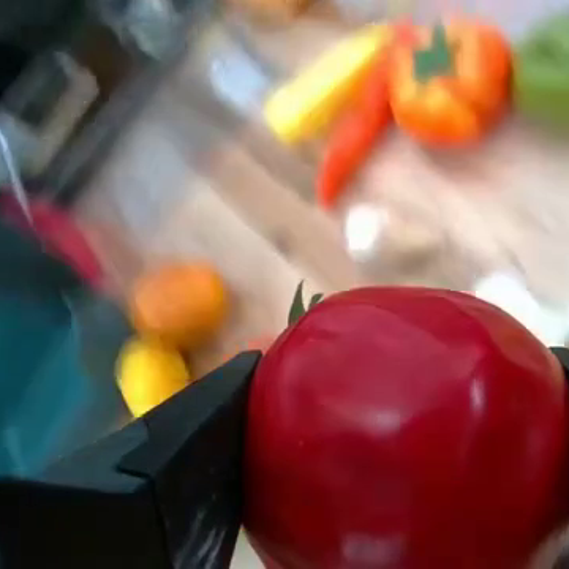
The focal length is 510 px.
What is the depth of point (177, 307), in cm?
38.0
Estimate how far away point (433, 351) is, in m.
0.08
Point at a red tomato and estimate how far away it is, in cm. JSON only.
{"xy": [410, 449], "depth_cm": 7.1}
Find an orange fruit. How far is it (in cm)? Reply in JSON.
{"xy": [179, 293], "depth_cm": 38.1}
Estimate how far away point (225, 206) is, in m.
0.45
